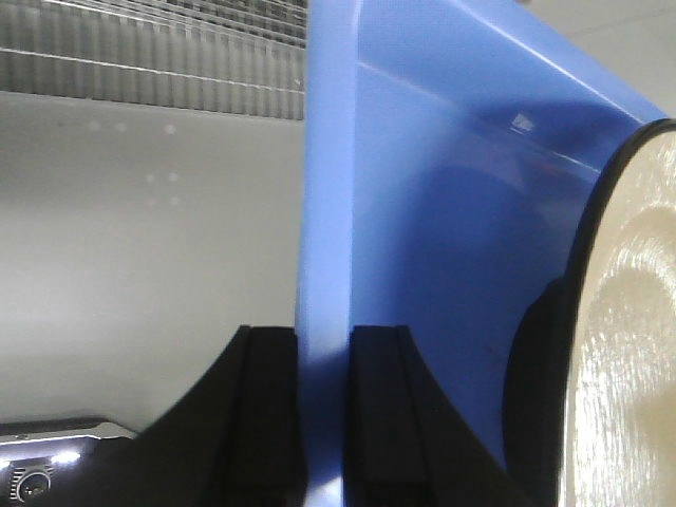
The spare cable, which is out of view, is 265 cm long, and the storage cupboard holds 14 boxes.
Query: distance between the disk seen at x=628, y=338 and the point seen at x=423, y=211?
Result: My estimate is 113 mm.
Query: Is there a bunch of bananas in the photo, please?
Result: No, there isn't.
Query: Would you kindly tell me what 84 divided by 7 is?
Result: 12
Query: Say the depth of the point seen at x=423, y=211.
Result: About 208 mm.
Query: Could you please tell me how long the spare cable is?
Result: 265 cm
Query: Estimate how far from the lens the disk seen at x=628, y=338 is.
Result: Looks like 232 mm.
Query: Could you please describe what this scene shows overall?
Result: A close-up view shows a blue object with a long, upright edge in front of a plain grey surface, with a ribbed or grille-like area at the top left. On the right is a round-edged, cream-coloured object with a dark rim, and dark gripper-like parts are at the bottom.
